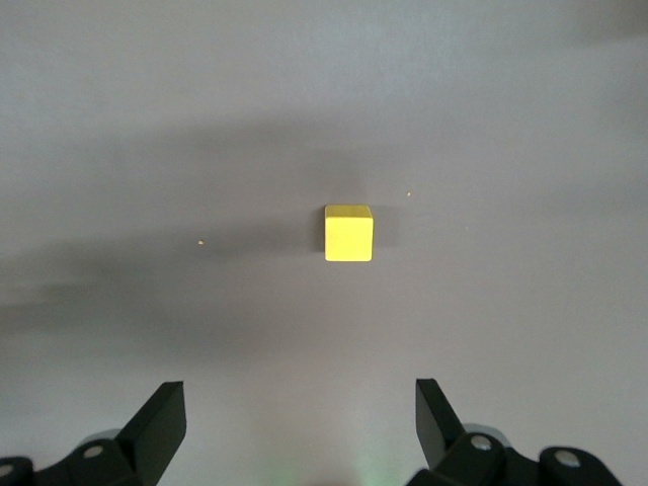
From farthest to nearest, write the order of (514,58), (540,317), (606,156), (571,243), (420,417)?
1. (540,317)
2. (571,243)
3. (606,156)
4. (514,58)
5. (420,417)

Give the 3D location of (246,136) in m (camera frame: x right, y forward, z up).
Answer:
(-0.085, 0.418, 0.116)

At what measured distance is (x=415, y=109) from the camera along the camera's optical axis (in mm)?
409

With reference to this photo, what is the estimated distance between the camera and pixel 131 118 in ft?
1.35

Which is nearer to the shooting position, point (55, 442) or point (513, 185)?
point (513, 185)

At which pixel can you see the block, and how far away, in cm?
(348, 233), 41.1 cm

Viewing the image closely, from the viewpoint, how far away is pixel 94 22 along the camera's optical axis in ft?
1.24

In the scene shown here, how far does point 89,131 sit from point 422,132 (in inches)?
14.00

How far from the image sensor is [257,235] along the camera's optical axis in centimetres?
46.1

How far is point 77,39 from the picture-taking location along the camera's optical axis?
382 millimetres

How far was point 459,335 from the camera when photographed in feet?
1.68

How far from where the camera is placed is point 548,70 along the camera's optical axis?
395mm

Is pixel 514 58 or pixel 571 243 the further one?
pixel 571 243

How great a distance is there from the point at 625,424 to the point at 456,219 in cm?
43.1

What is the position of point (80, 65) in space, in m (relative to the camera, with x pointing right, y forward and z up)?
(-0.248, 0.391, 0.181)

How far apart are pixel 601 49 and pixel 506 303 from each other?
29.4cm

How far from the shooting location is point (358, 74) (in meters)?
0.40

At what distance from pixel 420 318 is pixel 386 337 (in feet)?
0.17
